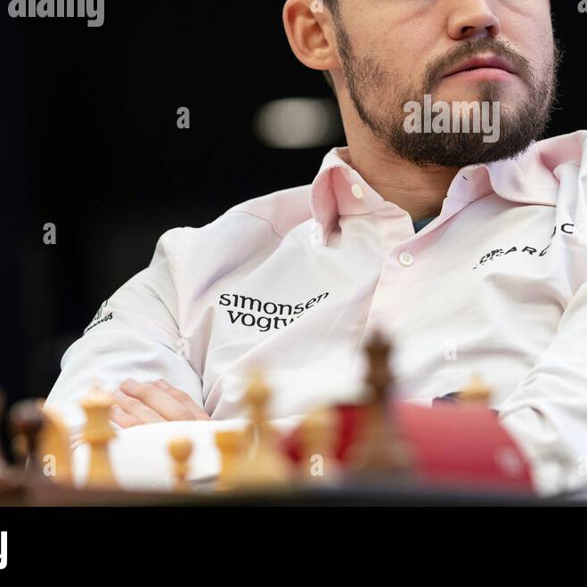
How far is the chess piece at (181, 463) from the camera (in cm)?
212.3
